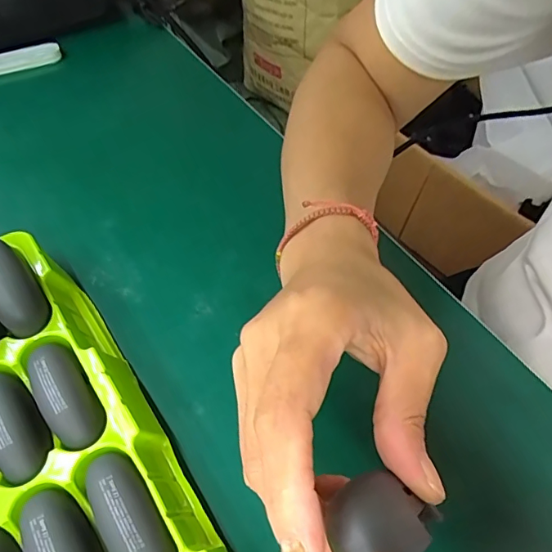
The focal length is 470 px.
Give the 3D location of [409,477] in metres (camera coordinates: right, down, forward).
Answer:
(0.045, 0.069, 0.151)

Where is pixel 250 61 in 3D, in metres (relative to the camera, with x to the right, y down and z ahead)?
(-0.071, -0.521, 1.359)

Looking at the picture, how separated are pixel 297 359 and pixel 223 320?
15.2cm

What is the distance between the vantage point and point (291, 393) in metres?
0.13

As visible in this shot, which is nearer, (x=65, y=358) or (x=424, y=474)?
(x=424, y=474)

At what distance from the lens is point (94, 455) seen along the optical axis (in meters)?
0.21

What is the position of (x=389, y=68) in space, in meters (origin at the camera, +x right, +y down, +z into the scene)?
(0.071, -0.125, 0.342)

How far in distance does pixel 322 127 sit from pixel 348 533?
24.4cm

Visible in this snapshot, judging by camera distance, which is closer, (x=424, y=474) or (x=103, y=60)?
(x=424, y=474)

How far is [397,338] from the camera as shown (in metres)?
0.18

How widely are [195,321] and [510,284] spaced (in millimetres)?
257

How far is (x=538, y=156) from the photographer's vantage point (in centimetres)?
91.8

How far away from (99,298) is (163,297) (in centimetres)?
4.0

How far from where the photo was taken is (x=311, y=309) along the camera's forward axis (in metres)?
0.15

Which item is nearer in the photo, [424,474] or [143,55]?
[424,474]

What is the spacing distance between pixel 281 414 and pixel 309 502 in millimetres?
25

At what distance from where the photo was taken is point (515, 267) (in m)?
0.40

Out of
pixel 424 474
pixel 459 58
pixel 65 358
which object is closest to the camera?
pixel 424 474

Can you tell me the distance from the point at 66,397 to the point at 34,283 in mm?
79

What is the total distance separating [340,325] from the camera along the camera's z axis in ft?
0.50

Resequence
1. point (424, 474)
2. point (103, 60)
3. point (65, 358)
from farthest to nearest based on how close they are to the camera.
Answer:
1. point (103, 60)
2. point (65, 358)
3. point (424, 474)

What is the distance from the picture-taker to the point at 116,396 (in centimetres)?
22.2

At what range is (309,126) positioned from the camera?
0.32 metres
